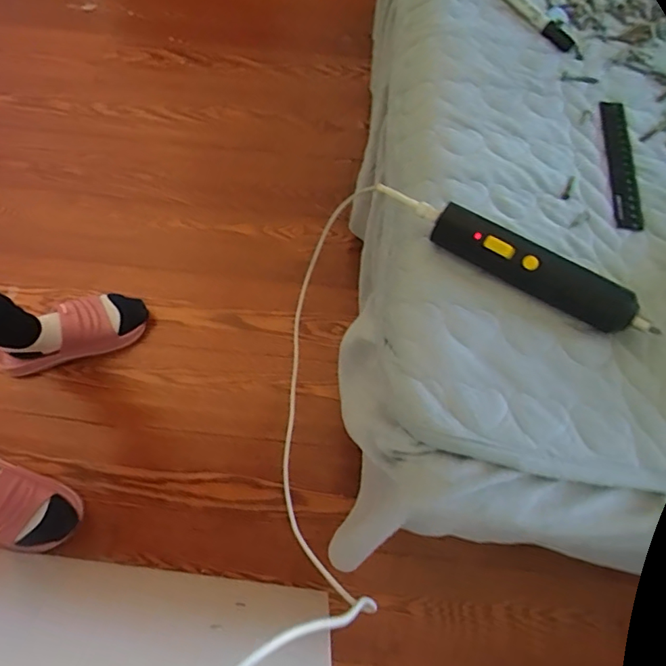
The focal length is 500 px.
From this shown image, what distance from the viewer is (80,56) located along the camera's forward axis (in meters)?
1.12

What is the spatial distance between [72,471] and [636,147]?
2.853 feet

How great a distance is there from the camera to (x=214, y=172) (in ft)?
3.36

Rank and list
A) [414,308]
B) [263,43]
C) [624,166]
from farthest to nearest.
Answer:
[263,43] → [624,166] → [414,308]

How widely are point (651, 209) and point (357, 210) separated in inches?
19.67

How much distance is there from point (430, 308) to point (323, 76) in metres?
0.91

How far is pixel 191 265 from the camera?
93.0 cm

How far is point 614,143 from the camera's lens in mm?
481

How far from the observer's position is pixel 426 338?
0.38 meters

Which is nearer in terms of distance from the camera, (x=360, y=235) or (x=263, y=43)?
(x=360, y=235)

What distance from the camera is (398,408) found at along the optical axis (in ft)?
1.22

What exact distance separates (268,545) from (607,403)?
56.4 cm

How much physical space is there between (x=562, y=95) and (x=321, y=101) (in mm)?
683

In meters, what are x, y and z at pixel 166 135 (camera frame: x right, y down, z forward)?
(-0.352, -0.418, 1.046)

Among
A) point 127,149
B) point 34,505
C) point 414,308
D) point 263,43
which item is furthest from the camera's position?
point 263,43

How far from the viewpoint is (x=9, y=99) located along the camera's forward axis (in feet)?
3.49

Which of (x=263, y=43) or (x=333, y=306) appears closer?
(x=333, y=306)

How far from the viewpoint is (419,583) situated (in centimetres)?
74.0

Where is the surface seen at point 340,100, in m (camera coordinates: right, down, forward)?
(0.017, -0.499, 1.063)

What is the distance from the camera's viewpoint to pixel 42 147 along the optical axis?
1.02m

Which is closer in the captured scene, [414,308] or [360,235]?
[414,308]

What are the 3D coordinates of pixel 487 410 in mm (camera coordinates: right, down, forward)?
(111, 56, 356)

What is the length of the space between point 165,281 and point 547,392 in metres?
0.74
